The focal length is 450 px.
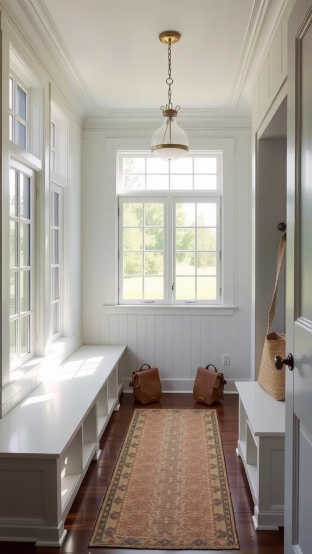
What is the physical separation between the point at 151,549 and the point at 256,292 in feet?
6.42

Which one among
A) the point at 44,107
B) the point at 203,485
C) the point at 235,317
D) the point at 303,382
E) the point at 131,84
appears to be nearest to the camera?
the point at 303,382

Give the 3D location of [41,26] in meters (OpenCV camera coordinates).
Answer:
(-0.73, -1.60, 2.90)

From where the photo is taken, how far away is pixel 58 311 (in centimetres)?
415

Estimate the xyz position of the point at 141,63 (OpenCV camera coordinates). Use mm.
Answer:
(-116, -1659, 3518)

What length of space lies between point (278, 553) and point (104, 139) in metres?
3.97

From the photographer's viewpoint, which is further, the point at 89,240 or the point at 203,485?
the point at 89,240

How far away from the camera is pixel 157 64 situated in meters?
3.53

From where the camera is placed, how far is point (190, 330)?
4.77 meters

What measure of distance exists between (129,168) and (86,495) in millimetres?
3324

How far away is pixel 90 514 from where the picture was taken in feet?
8.12

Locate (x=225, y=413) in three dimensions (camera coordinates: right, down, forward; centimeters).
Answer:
(64, 126, 418)

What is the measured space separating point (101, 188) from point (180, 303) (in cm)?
148

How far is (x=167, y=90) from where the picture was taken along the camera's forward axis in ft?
13.4

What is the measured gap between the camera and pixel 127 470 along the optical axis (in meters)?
3.01

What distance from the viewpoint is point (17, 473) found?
218 centimetres

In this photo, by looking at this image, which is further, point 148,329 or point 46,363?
point 148,329

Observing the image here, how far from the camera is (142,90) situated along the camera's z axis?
4.08 meters

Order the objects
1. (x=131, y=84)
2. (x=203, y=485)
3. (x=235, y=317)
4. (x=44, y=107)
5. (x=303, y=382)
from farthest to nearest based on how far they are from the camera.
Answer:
(x=235, y=317), (x=131, y=84), (x=44, y=107), (x=203, y=485), (x=303, y=382)

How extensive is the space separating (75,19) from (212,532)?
3101 mm

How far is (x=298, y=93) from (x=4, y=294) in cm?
182

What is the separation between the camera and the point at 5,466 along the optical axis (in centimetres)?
217
